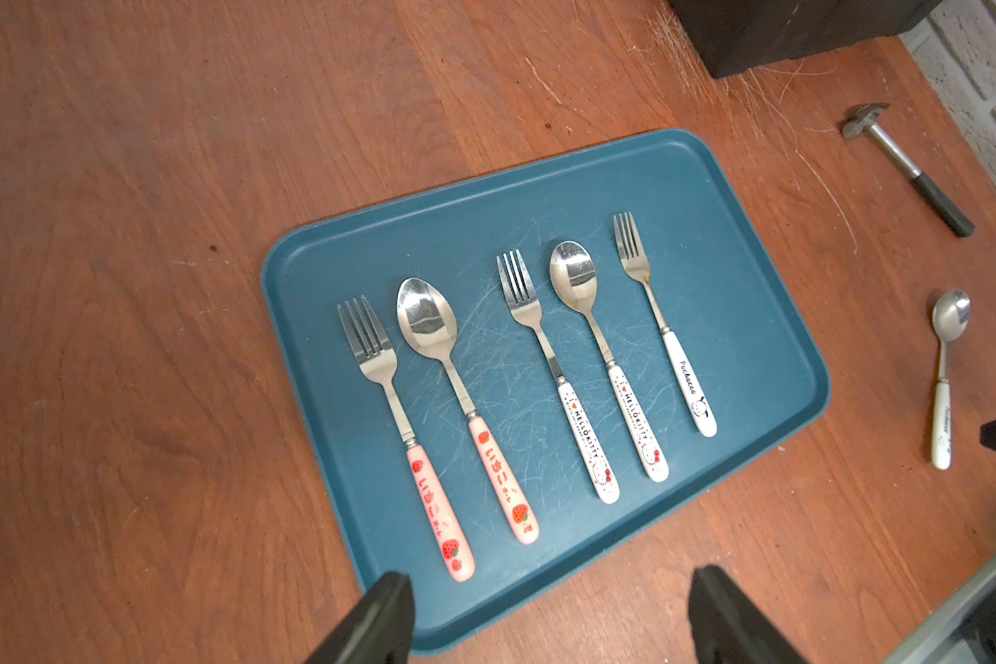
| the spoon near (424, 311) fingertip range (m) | 0.22 |
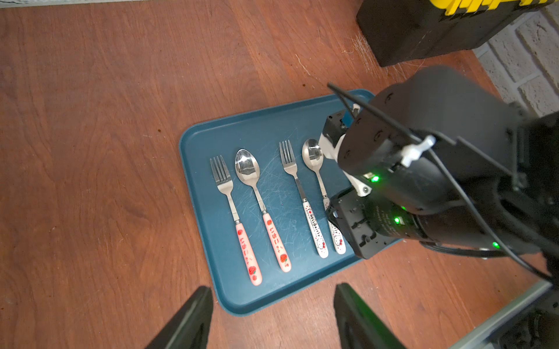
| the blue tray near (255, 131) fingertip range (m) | 0.27 |
